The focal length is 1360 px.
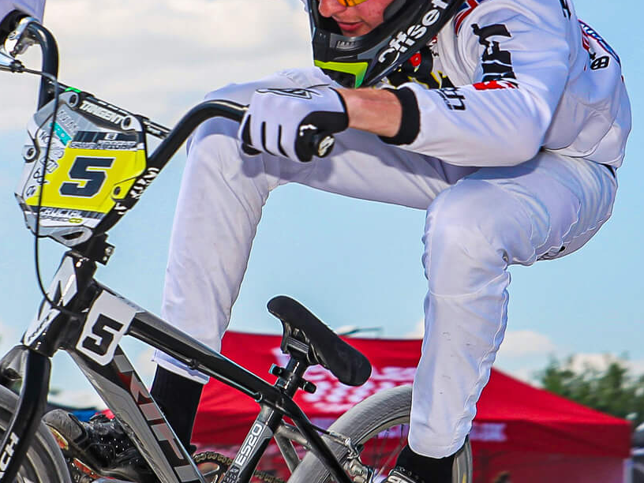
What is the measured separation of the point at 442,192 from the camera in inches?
189

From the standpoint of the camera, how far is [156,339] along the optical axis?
443 centimetres

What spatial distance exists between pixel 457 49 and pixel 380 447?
1926mm

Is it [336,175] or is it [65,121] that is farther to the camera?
[336,175]

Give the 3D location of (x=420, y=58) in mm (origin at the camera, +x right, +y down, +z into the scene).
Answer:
(348, -651, 4850)

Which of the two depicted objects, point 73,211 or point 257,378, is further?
point 257,378

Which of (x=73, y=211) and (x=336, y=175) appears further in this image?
(x=336, y=175)

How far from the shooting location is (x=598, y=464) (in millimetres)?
18730

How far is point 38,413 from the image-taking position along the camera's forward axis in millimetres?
4060

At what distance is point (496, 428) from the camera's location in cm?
1538

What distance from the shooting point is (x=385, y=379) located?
14.1 m

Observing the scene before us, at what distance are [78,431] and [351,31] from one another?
1.67 m

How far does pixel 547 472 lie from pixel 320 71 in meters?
14.7

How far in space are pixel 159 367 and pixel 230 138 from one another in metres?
0.88

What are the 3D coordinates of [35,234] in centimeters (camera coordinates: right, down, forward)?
(-86, -2, 405)

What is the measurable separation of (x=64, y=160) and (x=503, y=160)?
4.39 ft

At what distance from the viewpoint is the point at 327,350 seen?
4.83 m

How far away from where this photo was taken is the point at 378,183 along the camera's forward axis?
17.3ft

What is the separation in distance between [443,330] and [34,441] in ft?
4.74

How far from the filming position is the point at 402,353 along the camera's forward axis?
1487 cm

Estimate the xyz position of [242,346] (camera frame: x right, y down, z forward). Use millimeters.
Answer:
(-810, 1075, 13831)
